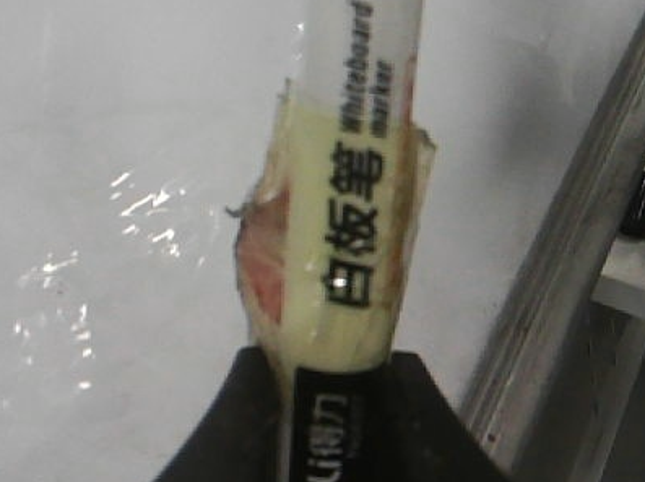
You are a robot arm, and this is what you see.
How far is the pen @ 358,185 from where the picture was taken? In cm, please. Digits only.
9.1
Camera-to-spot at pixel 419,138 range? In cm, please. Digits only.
9.4
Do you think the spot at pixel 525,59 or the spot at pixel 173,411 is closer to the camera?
spot at pixel 173,411
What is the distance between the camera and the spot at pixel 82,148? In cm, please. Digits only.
16.3
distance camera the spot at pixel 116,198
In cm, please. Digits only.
16.5
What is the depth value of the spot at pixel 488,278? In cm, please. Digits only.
20.7
